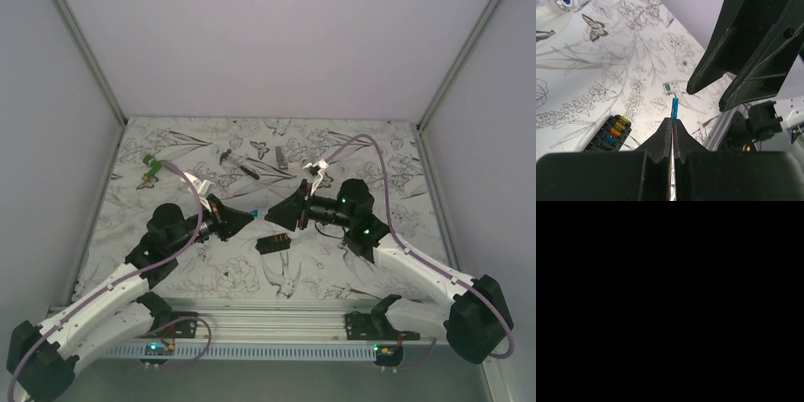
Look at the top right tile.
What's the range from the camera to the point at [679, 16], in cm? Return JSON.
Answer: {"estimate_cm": 74.6}
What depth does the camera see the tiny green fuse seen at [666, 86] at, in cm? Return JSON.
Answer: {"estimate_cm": 50.8}
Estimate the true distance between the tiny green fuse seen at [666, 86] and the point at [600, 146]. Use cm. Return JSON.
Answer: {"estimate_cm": 25.2}
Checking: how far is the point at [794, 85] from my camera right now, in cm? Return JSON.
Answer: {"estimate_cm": 70.5}
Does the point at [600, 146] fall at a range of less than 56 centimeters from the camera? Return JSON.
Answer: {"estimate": true}
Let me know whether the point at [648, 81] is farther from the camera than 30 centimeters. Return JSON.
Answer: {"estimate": true}
